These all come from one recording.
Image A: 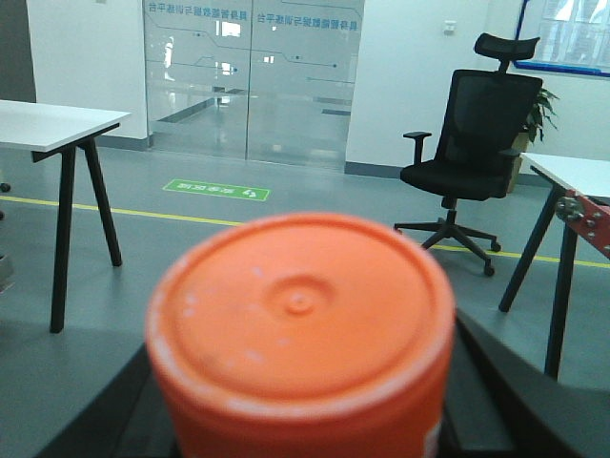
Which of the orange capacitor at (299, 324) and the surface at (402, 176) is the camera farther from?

the surface at (402, 176)

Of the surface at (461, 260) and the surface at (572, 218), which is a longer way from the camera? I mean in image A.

the surface at (461, 260)

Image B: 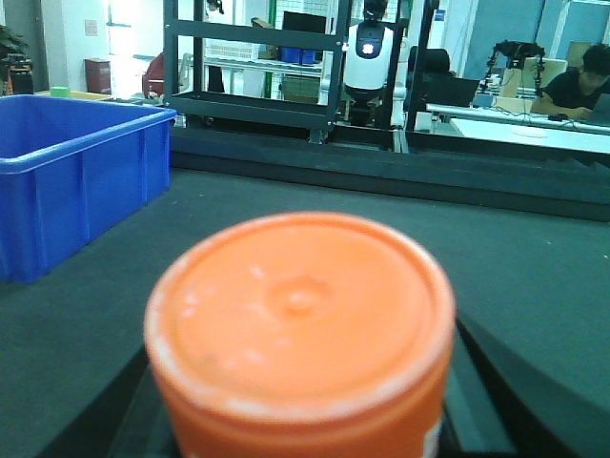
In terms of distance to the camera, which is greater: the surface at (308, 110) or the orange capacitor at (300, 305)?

the surface at (308, 110)

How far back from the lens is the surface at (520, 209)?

about 1.08 m

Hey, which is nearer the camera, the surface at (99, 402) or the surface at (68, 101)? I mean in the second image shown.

the surface at (99, 402)

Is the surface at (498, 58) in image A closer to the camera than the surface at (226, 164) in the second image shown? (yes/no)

no

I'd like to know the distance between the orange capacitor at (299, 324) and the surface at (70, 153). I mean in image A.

about 1.80 m

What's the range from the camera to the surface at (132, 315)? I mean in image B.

about 0.58 m

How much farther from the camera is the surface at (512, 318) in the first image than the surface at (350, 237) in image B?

2.04 m

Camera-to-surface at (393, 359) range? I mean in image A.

about 0.07 m

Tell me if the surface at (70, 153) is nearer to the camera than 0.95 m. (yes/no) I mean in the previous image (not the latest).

no

